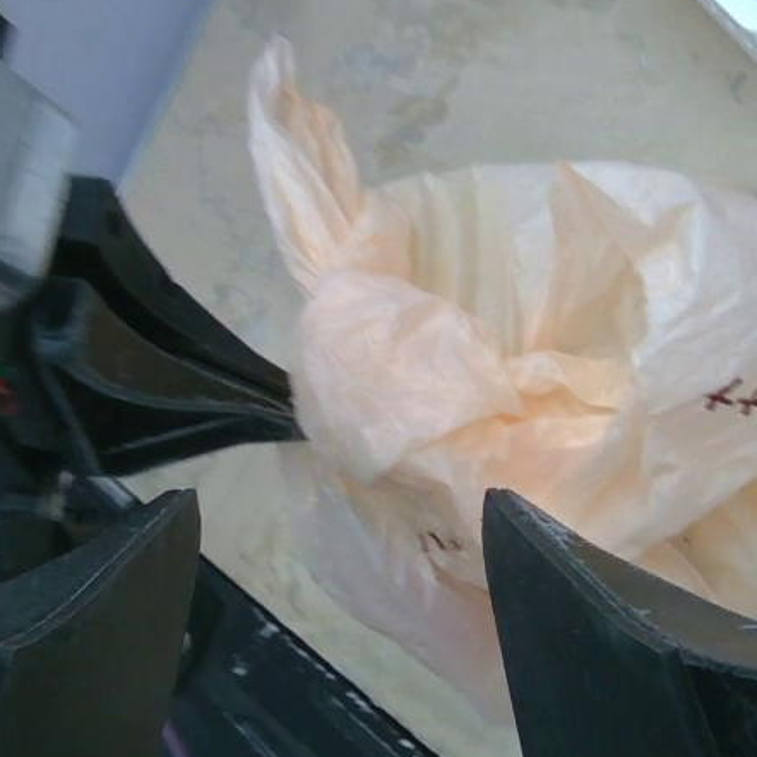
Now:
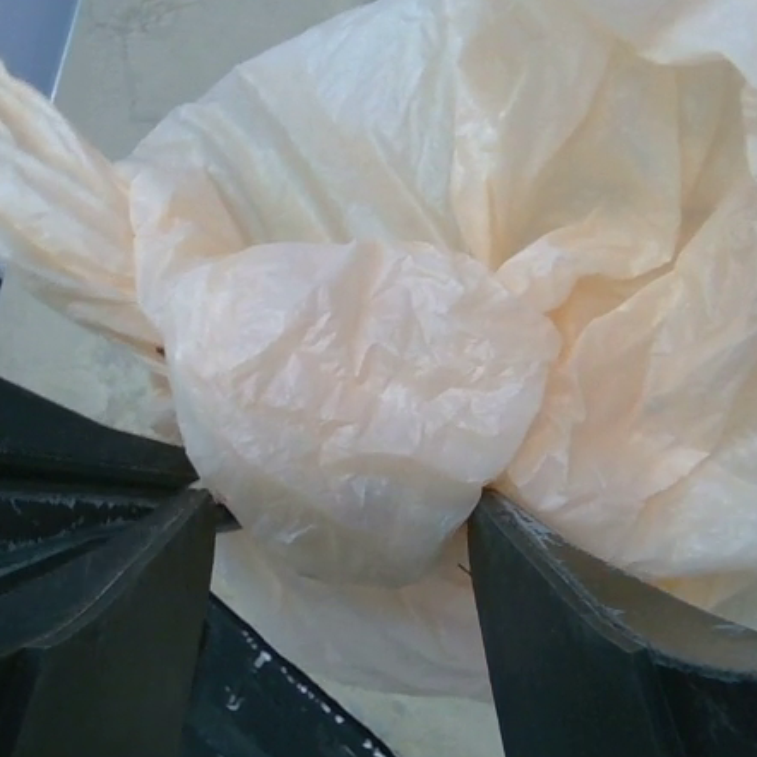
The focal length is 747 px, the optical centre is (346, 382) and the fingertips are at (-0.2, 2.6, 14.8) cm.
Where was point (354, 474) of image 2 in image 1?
[352, 403]
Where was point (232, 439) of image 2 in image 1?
[306, 357]
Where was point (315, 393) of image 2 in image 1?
[361, 356]
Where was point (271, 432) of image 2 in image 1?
[329, 364]
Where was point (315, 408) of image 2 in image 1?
[357, 364]
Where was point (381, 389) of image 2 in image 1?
[395, 371]
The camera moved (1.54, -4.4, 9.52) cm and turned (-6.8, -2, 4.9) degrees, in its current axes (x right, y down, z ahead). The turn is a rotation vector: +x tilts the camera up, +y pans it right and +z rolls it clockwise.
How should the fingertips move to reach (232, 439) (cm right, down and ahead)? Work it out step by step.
In image 1: (306, 357)
Lens distortion: small
Without the rotation = (306, 357) rotated by (6.8, 2, -4.9) degrees = (326, 270)
Shift in y = 270 − 439 = -169 px
Pixels from centre = 270 − 382 = -112 px
Depth = (focal length × move down − pixels from centre × move ahead) ÷ shift = (747 × (-4.4) − (-112) × 9.52) ÷ (-169) = (-3286.8 − (-1066.24)) ÷ (-169) = -2220.56 ÷ (-169) = 13.1 cm
Right of the camera = (x − centre x) × depth ÷ focal length = (232 − 346) × 13.1 ÷ 747 = -2.0 cm
Down from the camera = (y − centre y) × depth ÷ focal length = (439 − 382) × 13.1 ÷ 747 = 1.0 cm
Offset = (right, down, depth) − fingertips = (-2.0, 1.0, 13.1) − (-0.2, 2.6, 14.8) = (-1.8, -1.6, -1.7) cm
Between the fingers? no
